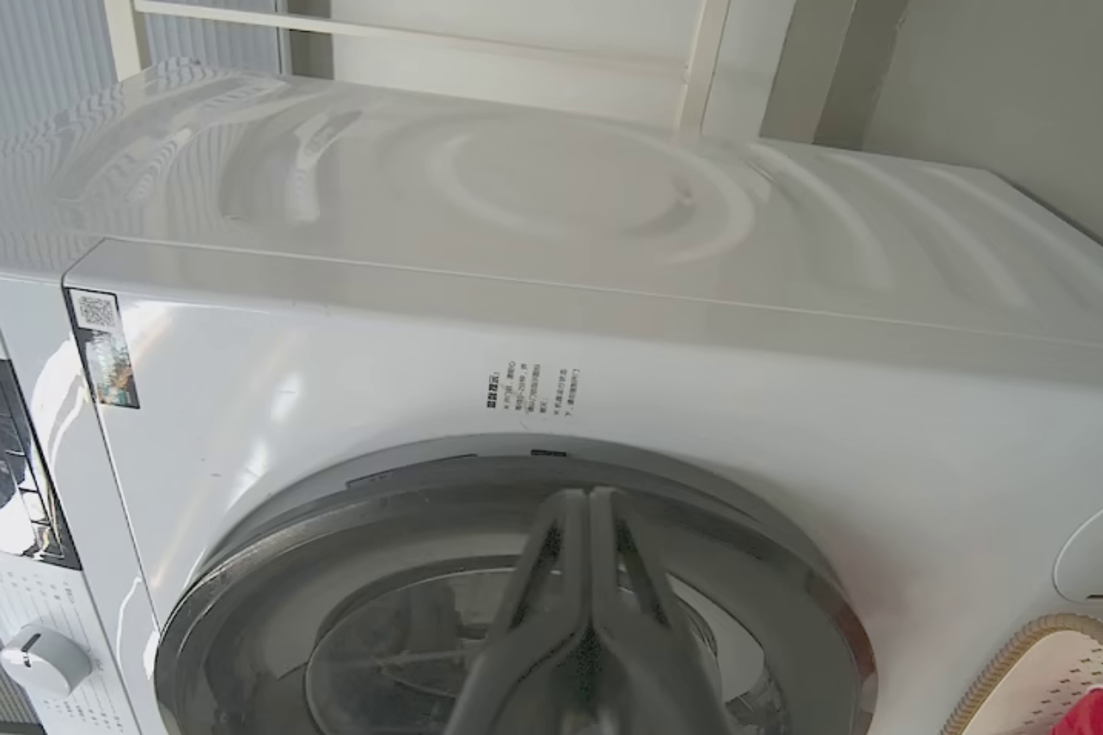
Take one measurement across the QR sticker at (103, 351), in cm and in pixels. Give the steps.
Physical size ≈ 6.2 cm
Edge pixels: (90, 289), (115, 406)
Size in pixels = √((115 - 90)² + (406 - 289)²) = 120 px
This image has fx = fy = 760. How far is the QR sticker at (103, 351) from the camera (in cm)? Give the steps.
Distance = focal length · physical size / size in pixels = 760 · 6.2 / 120 = 39.3 cm
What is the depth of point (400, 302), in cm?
38.9
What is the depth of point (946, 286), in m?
0.503
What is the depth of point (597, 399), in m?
0.399
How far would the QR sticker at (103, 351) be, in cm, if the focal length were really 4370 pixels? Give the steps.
Distance = focal length · physical size / size in pixels = 4370 · 6.2 / 120 = 225.8 cm
